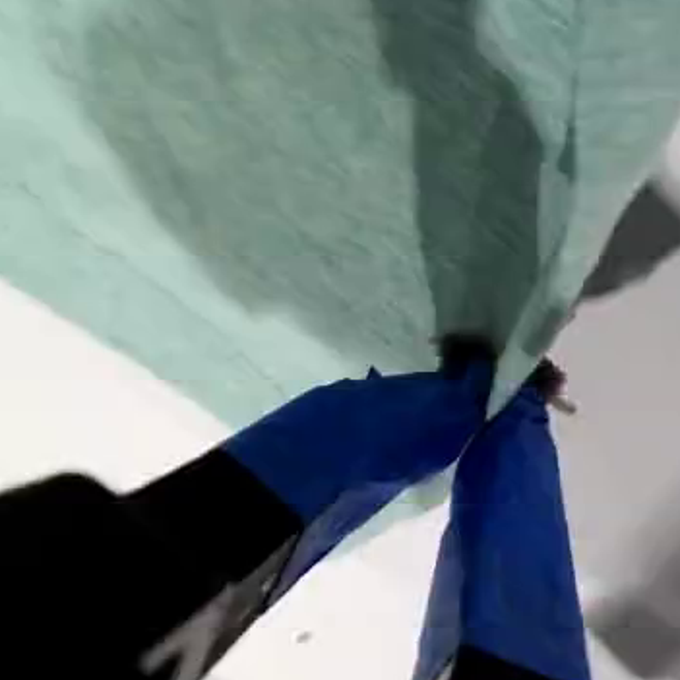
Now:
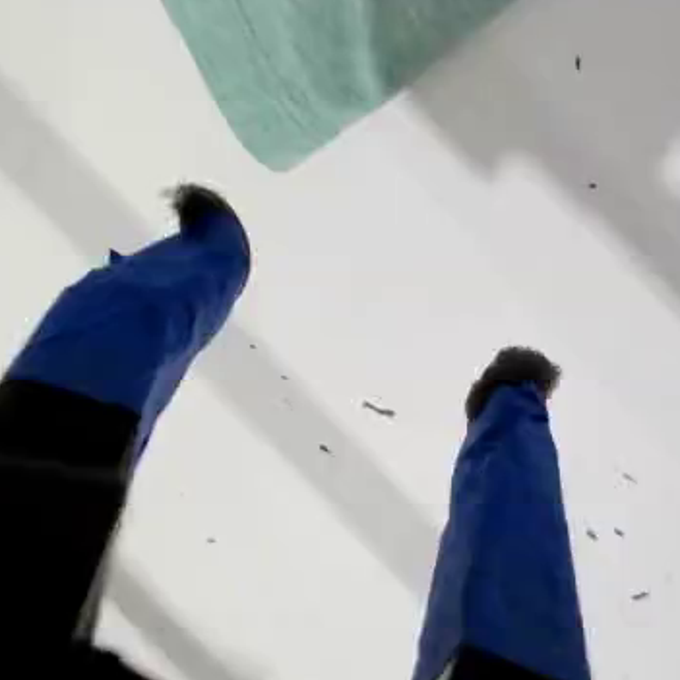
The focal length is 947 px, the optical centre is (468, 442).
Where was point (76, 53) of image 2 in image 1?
out of view
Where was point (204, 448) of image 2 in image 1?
out of view
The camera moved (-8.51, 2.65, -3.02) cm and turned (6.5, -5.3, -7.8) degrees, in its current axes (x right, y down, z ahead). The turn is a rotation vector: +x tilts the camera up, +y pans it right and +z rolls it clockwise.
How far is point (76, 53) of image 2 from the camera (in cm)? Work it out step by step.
In image 1: out of view, so can't triangulate
Estimated depth: about 25.3 cm
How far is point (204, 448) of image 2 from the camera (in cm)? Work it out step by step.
In image 1: out of view, so can't triangulate
Estimated depth: about 32.3 cm
